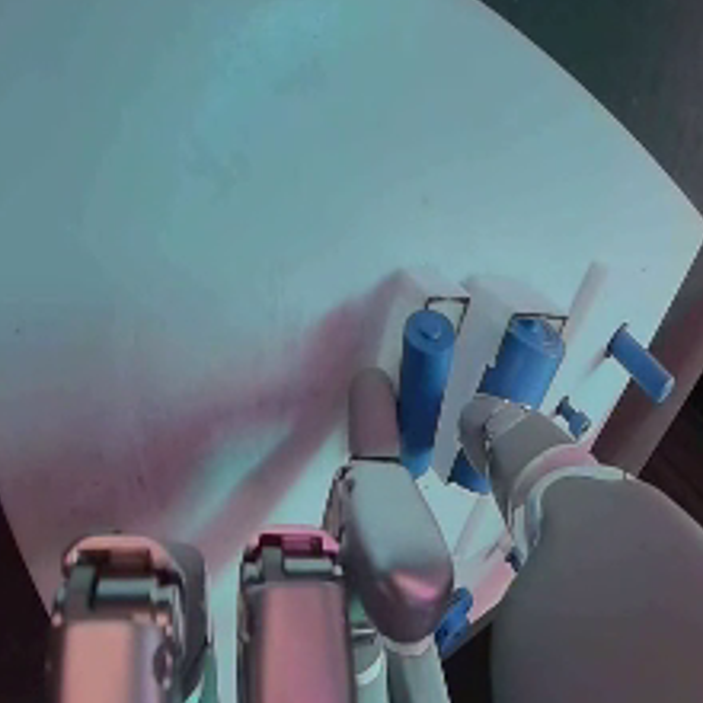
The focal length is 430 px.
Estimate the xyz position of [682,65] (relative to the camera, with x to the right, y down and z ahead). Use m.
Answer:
(0.140, -0.120, 0.154)

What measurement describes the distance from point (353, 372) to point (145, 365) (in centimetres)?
6.2

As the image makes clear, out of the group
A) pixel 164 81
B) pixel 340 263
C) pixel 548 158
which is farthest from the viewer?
pixel 548 158

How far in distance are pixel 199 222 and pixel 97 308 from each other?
25mm

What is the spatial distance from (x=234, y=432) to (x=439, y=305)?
0.066 metres

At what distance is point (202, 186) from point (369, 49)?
4.3cm

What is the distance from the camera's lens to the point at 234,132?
9.0 cm

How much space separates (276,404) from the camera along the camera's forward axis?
126mm

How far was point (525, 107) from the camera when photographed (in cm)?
12.6

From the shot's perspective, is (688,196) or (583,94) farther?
(688,196)

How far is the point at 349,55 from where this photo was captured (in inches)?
3.72

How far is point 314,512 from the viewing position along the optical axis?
15.8 cm

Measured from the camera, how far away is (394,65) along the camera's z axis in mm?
100

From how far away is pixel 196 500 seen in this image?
123mm

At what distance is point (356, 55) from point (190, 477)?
9.5cm

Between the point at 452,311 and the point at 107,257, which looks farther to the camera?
the point at 452,311

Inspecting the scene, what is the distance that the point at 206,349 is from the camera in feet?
0.350

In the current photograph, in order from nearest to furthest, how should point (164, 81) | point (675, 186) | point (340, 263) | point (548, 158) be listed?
1. point (164, 81)
2. point (340, 263)
3. point (548, 158)
4. point (675, 186)

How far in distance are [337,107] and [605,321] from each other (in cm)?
18.4

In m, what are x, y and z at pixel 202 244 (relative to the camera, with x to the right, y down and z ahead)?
(-0.033, -0.020, 0.096)

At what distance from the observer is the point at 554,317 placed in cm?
15.4

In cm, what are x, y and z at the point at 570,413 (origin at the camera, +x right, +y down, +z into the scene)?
(12.3, 2.4, 22.3)

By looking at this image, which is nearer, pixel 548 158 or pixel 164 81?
pixel 164 81
